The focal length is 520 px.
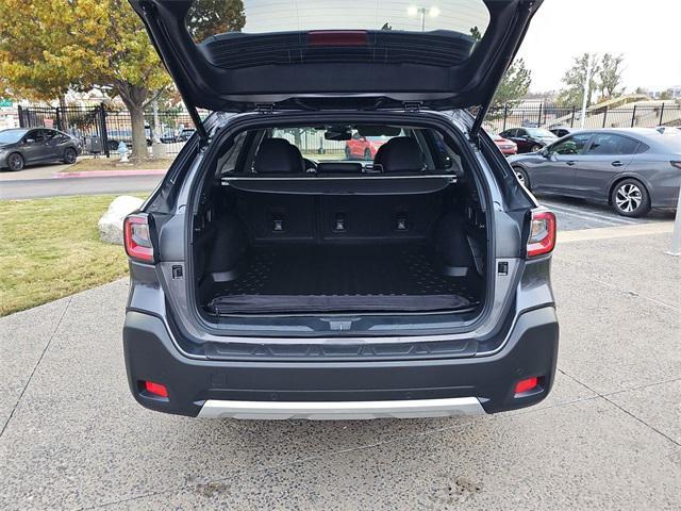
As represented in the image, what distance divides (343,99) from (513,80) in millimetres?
38284

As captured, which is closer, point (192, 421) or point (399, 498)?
point (399, 498)

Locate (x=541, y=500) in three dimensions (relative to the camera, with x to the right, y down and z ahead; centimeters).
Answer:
(84, 102, 218)

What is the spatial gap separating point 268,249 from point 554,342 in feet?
6.89

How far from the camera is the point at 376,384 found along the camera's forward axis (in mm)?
1979

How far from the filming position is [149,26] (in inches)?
78.5

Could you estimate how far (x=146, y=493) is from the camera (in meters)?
2.23

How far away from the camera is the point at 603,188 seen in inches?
339

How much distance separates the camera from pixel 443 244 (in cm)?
320

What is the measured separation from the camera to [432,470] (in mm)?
2387

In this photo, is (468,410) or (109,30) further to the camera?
(109,30)

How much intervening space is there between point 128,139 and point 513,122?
24.8 metres

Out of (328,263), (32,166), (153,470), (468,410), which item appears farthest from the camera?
(32,166)

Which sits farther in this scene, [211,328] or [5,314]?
[5,314]

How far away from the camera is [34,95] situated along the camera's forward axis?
1783cm

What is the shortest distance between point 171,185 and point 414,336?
122 cm

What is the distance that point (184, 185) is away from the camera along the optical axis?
89.0 inches

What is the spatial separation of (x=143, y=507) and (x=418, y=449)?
1257 millimetres

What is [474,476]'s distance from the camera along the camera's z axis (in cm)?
234

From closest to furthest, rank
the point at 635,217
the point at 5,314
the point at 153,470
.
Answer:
1. the point at 153,470
2. the point at 5,314
3. the point at 635,217

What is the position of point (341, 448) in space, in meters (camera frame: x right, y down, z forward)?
(0.00, 0.94, 2.54)

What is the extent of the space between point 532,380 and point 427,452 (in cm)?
70

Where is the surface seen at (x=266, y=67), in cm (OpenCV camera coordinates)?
(-34, -85, 237)
